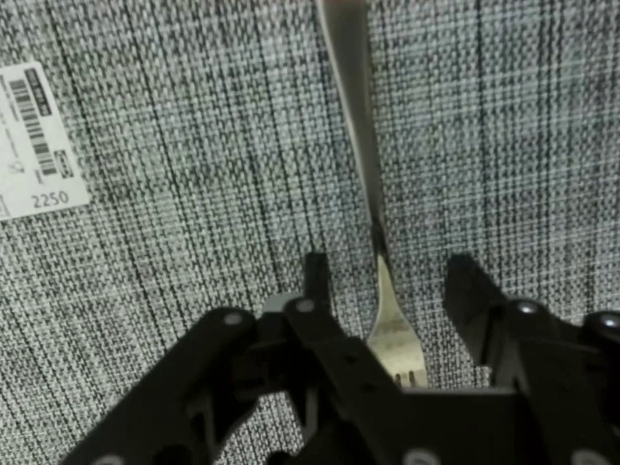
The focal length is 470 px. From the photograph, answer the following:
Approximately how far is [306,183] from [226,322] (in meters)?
0.057

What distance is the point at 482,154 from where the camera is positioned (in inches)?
6.07

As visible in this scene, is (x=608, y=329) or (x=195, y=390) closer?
(x=195, y=390)

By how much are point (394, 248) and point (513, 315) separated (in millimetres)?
49

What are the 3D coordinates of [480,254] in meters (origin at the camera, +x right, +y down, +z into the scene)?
(0.059, 0.008, 0.167)

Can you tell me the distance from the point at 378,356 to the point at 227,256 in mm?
67

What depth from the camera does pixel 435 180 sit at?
156 mm

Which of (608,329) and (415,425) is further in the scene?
(608,329)

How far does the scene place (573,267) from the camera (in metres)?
0.172

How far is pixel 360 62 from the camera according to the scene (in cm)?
14.1

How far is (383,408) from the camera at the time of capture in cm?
8.1

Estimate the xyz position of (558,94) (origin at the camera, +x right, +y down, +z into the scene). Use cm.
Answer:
(7.7, -4.3, 14.9)

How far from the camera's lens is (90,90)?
0.138 meters

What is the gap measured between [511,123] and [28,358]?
0.606 feet

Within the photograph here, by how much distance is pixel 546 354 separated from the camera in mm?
100

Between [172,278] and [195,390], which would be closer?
[195,390]

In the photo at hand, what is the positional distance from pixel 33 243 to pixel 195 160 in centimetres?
6.1

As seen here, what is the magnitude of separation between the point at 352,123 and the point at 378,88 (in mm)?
13

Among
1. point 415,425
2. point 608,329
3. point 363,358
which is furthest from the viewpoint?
point 608,329

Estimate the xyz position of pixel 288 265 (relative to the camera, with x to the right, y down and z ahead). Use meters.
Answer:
(-0.007, 0.011, 0.163)

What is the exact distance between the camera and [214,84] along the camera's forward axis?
0.460ft

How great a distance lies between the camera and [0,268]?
157 millimetres

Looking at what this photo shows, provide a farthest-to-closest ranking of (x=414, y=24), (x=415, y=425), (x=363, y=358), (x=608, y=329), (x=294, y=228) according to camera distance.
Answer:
(x=294, y=228), (x=414, y=24), (x=608, y=329), (x=363, y=358), (x=415, y=425)
